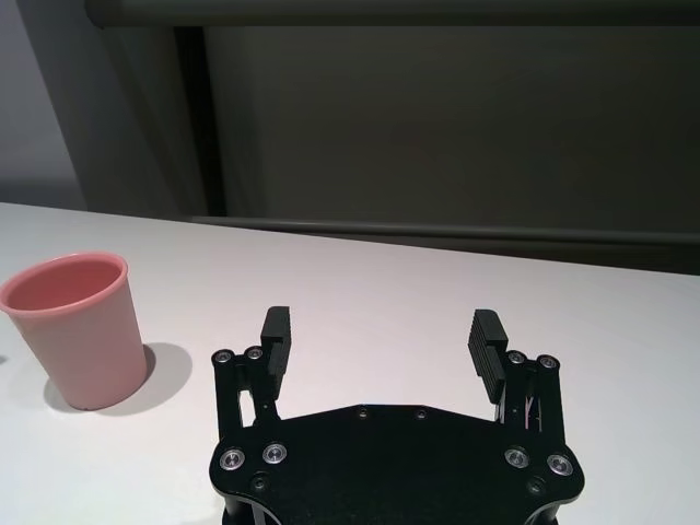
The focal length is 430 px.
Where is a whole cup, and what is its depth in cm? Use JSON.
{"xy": [76, 329], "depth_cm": 23.7}
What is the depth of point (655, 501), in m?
0.222
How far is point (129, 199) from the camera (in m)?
0.722
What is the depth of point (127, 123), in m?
0.707
